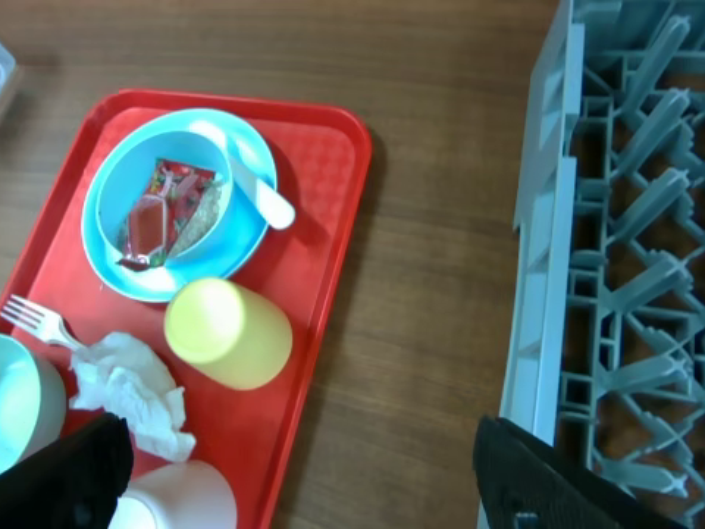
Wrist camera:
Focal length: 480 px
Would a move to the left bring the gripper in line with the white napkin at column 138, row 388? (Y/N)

Y

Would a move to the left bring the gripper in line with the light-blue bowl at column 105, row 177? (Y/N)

Y

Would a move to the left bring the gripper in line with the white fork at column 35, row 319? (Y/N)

Y

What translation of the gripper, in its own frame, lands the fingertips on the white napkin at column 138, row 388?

108 mm left / 133 mm down / 177 mm forward

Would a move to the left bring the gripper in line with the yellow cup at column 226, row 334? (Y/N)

Y

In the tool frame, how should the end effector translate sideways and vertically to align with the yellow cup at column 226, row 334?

48 mm left / 91 mm down

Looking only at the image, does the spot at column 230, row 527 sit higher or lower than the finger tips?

lower

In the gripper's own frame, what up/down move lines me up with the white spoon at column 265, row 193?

36 mm down

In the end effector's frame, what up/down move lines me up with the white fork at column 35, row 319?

151 mm down

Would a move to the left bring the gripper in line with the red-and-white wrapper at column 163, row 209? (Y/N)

Y

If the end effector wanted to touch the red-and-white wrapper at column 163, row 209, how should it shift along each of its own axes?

109 mm left / 44 mm down / 279 mm forward

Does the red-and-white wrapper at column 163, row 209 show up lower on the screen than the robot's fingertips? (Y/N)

N

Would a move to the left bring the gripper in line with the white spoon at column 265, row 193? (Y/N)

Y

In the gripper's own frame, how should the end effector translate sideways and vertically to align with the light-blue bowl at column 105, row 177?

183 mm left / 38 mm down

